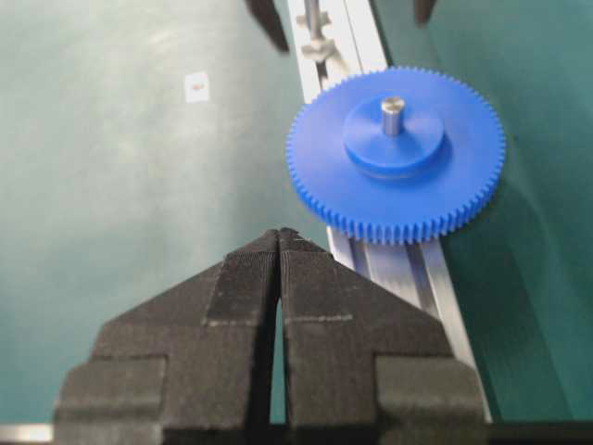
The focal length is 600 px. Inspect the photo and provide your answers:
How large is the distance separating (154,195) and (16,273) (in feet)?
0.33

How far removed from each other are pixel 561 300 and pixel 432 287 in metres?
0.07

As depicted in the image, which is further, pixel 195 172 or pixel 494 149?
pixel 195 172

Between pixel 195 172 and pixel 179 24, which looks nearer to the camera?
pixel 195 172

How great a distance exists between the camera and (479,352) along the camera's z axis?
31.5cm

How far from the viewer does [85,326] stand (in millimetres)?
361

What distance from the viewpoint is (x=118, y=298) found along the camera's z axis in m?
0.37

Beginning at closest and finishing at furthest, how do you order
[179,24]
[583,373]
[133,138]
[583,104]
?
[583,373], [583,104], [133,138], [179,24]

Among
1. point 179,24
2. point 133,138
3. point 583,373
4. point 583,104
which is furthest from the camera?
point 179,24

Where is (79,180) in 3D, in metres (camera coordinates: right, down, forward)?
(-0.151, -0.036, 0.425)

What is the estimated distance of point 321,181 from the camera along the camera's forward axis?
32.3cm

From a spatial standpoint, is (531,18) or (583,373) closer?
(583,373)

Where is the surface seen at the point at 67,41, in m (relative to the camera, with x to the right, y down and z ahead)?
(-0.192, -0.162, 0.513)

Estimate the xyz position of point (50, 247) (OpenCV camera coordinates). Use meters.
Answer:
(-0.160, 0.011, 0.397)

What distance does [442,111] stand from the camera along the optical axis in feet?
1.11

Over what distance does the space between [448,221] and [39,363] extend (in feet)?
0.81

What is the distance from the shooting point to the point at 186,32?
495 millimetres

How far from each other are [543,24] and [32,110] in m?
0.39

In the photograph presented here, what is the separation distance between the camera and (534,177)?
1.208 ft

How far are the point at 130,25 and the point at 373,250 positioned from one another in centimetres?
31.4

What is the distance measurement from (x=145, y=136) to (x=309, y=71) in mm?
129

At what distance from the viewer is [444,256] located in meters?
0.35

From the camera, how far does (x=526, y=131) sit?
38.7 centimetres
